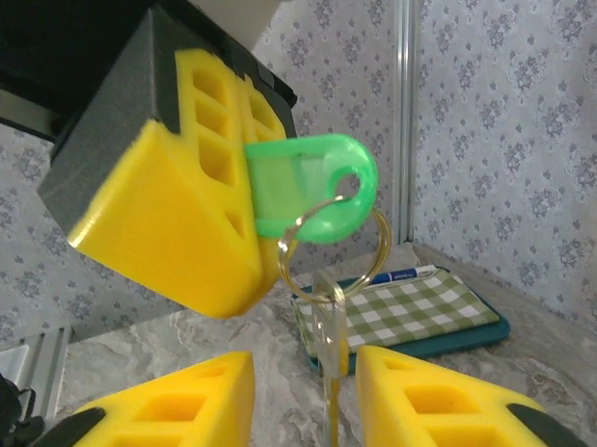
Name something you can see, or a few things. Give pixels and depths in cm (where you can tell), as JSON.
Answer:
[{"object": "keyring", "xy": [382, 245]}, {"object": "pen", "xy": [401, 274], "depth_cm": 71.0}, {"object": "green tag", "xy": [305, 190], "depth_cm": 7.8}, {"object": "key", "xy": [329, 350]}]

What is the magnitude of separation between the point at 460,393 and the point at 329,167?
49 mm

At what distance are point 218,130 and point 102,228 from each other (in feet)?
0.112

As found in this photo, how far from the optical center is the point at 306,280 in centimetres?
75.7

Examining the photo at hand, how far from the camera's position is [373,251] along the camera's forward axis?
84.5 centimetres

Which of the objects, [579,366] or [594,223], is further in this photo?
[594,223]

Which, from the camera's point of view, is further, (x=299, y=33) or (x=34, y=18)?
(x=299, y=33)

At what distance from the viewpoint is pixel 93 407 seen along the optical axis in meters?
0.066

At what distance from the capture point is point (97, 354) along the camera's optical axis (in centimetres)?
59.3

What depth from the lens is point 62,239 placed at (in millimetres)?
626

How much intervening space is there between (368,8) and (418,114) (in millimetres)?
235

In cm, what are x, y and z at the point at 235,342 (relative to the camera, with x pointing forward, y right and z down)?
(59.4, -9.9, 18.8)

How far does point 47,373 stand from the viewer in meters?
0.564

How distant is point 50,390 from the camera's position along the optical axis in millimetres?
530

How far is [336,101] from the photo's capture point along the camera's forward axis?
0.760 meters

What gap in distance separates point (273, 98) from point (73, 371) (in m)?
0.613

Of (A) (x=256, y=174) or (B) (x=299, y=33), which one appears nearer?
(A) (x=256, y=174)

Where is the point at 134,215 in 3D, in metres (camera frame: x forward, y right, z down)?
(0.074, -0.032, -0.002)
